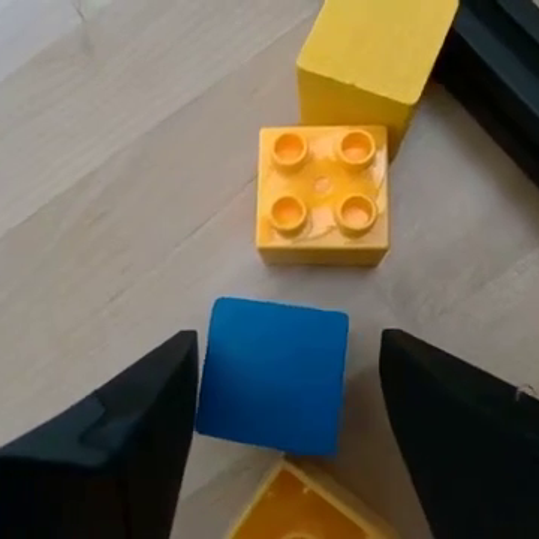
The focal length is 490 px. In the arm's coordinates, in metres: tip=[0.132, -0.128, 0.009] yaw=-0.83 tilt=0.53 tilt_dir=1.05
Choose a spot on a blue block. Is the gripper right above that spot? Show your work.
Blue block: pixel (271, 388)
Where the gripper would land: (301, 353)
Error right in the picture ≈ -0.006 m
Error up in the picture ≈ -0.007 m
Picture right, in the arm's axes = (cos(yaw), sin(yaw)) = (cos(-0.83), sin(-0.83)) = (0.675, -0.738)
Picture up, in the arm's axes = (-sin(yaw), cos(yaw)) = (0.738, 0.675)
Move = error right · picture right + error up · picture up = -0.006 · (0.675, -0.738) + (-0.007) · (0.738, 0.675) = (-0.009, 0.000) m
New position = tip + move = (0.132, -0.128) + (-0.009, 0.000) = (0.123, -0.128) m
Length of the move = √((-0.009)² + 0.000²) = 0.009 m
Lined up (within 0.02 m)? 0.009 < 0.02, so yes
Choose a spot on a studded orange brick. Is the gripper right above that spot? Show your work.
Studded orange brick: pixel (321, 180)
Where the gripper would land: (301, 353)
Error right in the picture ≈ 0.005 m
Error up in the picture ≈ 0.043 m
Picture right, in the arm's axes = (cos(yaw), sin(yaw)) = (cos(-0.83), sin(-0.83)) = (0.675, -0.738)
Picture up, in the arm's axes = (-sin(yaw), cos(yaw)) = (0.738, 0.675)
Move = error right · picture right + error up · picture up = 0.005 · (0.675, -0.738) + 0.043 · (0.738, 0.675) = (0.035, 0.025) m
New position = tip + move = (0.132, -0.128) + (0.035, 0.025) = (0.167, -0.103) m
Length of the move = √(0.035² + 0.025²) = 0.043 m
Lined up (within 0.02 m)? 0.043 ≥ 0.02, so no
